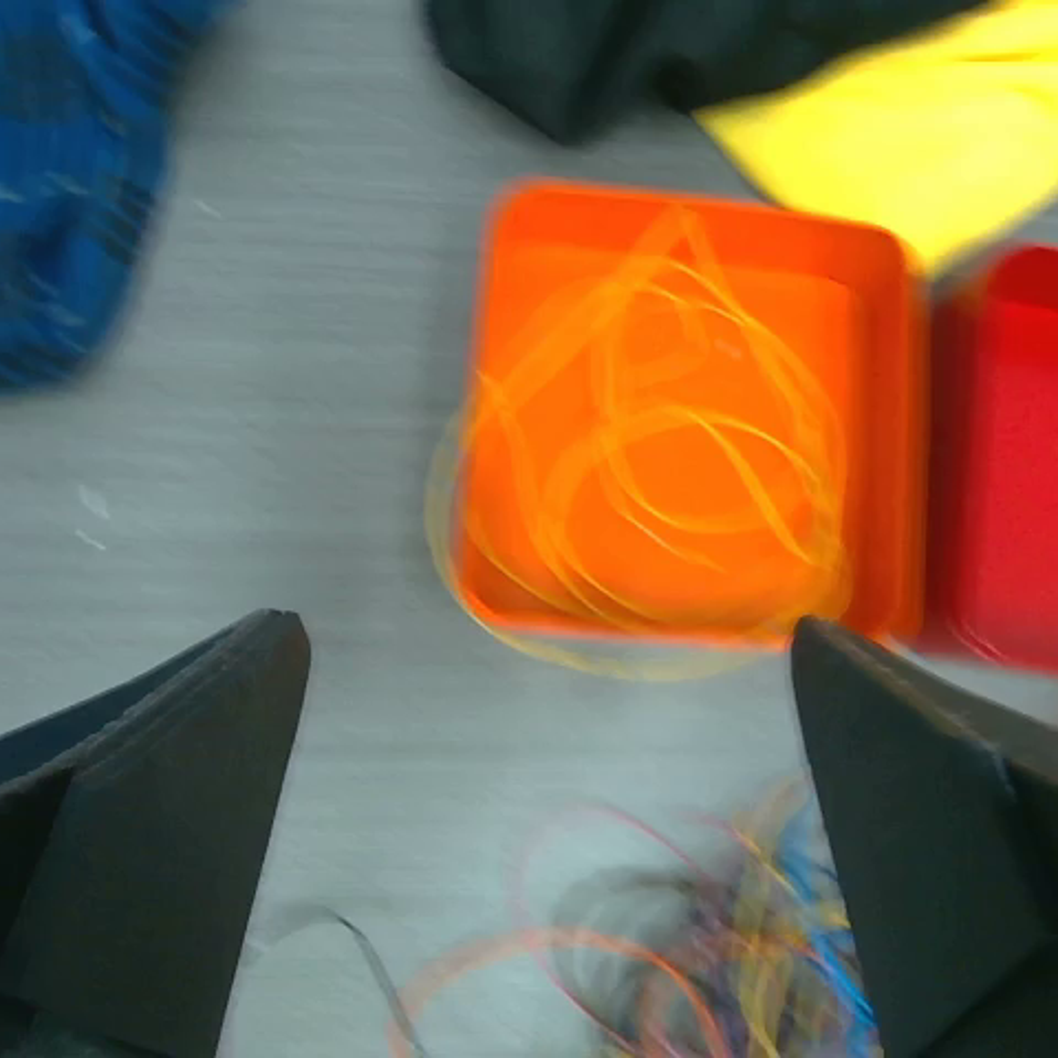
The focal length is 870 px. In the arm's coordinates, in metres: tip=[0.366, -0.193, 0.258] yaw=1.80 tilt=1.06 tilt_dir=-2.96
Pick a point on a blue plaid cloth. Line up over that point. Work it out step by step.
Blue plaid cloth: at (14, 115)
Going straight down, the gripper lands at: (499, 669)
Offset right in the picture ≈ -0.218 m
Offset up in the picture ≈ 0.240 m
Picture right, in the arm's axes = (cos(yaw), sin(yaw)) = (cos(1.80), sin(1.80)) = (-0.227, 0.974)
Picture up, in the arm's axes = (-sin(yaw), cos(yaw)) = (-0.974, -0.227)
Move = offset right × picture right + offset up × picture up = -0.218 × (-0.227, 0.974) + 0.240 × (-0.974, -0.227) = (-0.184, -0.267) m
Goal = tip + move = (0.366, -0.193) + (-0.184, -0.267) = (0.182, -0.460) m
Length of the move = √((-0.184)² + (-0.267)²) = 0.324 m
Already lined up (within 0.02 m)? 0.324 ≥ 0.02, so no
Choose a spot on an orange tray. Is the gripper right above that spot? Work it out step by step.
Orange tray: at (679, 303)
Going straight down, the gripper lands at: (499, 669)
Offset right in the picture ≈ 0.083 m
Offset up in the picture ≈ 0.172 m
Picture right, in the arm's axes = (cos(yaw), sin(yaw)) = (cos(1.80), sin(1.80)) = (-0.227, 0.974)
Picture up, in the arm's axes = (-sin(yaw), cos(yaw)) = (-0.974, -0.227)
Move = offset right × picture right + offset up × picture up = 0.083 × (-0.227, 0.974) + 0.172 × (-0.974, -0.227) = (-0.186, 0.042) m
Goal = tip + move = (0.366, -0.193) + (-0.186, 0.042) = (0.180, -0.151) m
Length of the move = √((-0.186)² + 0.042²) = 0.191 m
Lined up (within 0.02 m)? 0.191 ≥ 0.02, so no
